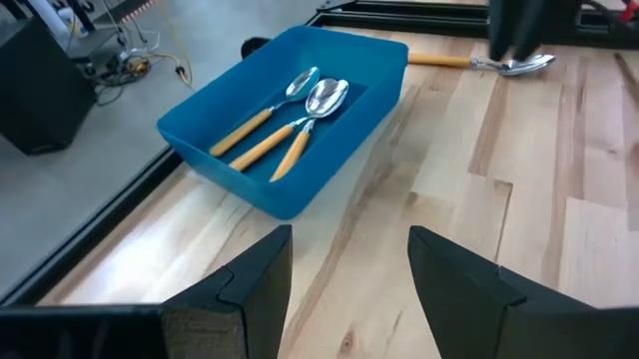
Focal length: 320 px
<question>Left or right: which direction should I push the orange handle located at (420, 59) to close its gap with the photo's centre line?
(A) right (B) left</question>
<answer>(B) left</answer>
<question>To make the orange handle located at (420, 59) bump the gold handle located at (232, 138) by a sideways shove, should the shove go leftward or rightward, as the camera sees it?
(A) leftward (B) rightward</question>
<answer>(A) leftward</answer>
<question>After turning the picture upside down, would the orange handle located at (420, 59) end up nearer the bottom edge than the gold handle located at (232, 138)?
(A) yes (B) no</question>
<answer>(A) yes</answer>
